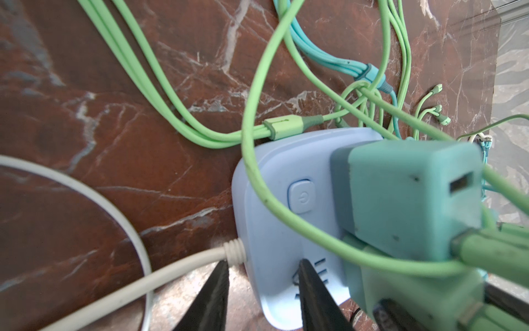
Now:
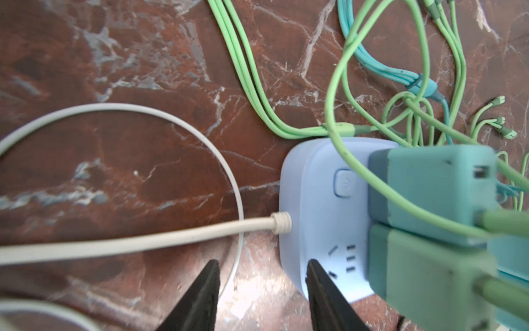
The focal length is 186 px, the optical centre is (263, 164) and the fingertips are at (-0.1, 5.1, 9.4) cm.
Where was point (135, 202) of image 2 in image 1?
out of view
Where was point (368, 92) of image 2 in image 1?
[312, 88]
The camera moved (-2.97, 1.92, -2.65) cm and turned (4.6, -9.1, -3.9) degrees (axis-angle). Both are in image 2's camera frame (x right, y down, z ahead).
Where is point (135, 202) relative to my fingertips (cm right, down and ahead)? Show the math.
Same point in image 1: out of view, so can't triangulate
Depth ≈ 9.8 cm
Right of the camera ≈ -6.7 cm
Down from the camera ≈ 1.8 cm
From the fingertips = (right, down, depth) - fingertips = (-6.7, 1.8, 9.8) - (-0.1, 5.1, 9.4) = (-6.6, -3.3, 0.4) cm
Between the fingers? no
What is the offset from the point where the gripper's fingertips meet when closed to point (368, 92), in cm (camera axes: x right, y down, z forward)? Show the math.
Same point in image 1: (312, 88)
Lens distortion: small
Corrected for the turn = (312, 88) rotated by (-4.6, 9.1, 3.9) degrees = (348, 106)
Disparity in x = 348 - 368 = -20 px
Pixels from centre = 348 - 263 = 85 px
Depth = (focal length * move right - pixels from centre * move ahead) / disparity = (186 * (-2.97) - 85 * (-2.65)) / (-20) = (-552.42 - (-225.25)) / (-20) = -327.17 / (-20) = 16.4 cm
Right of the camera ≈ 9.3 cm
Down from the camera ≈ -5.9 cm
From the fingertips = (right, down, depth) - fingertips = (9.3, -5.9, 16.4) - (-0.1, 5.1, 9.4) = (9.4, -11.0, 7.0) cm
Between the fingers? no
